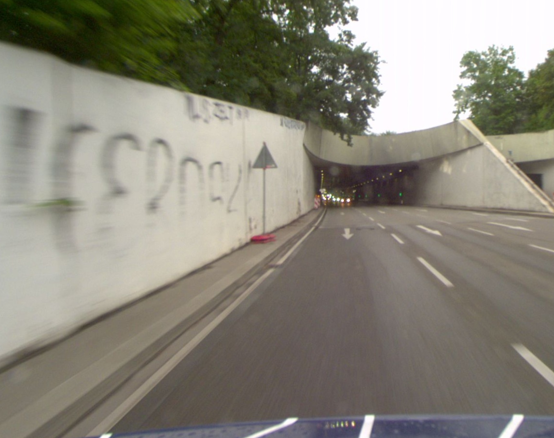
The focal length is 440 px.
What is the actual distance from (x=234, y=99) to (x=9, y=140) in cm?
1912

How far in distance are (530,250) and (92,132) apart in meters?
10.1

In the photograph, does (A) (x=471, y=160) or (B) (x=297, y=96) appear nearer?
(A) (x=471, y=160)

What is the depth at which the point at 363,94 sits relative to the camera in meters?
34.2

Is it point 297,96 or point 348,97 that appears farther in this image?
point 297,96

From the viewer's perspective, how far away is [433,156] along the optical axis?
1648 inches

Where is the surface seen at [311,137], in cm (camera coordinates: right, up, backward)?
(306, 665, -3594)

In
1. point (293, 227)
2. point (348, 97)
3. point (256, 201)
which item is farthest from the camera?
point (348, 97)

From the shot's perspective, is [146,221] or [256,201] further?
[256,201]

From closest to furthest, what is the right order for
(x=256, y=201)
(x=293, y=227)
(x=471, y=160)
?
1. (x=256, y=201)
2. (x=293, y=227)
3. (x=471, y=160)

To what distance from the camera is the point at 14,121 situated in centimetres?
447

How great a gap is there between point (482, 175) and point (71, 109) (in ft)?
102

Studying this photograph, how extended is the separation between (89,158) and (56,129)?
23.9 inches

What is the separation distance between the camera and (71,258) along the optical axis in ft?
17.2

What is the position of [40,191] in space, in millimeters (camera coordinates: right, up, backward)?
(-2170, 276, -4776)

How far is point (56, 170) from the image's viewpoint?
5.00 m

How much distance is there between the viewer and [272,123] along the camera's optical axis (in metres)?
17.3

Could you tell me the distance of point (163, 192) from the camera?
24.5 feet

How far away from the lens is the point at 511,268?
8309mm

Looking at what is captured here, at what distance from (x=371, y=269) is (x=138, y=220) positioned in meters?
4.94

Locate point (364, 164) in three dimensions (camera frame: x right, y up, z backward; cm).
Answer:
(1087, 665, -5234)

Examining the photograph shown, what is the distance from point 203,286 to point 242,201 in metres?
4.77

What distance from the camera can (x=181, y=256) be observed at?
8.15 meters
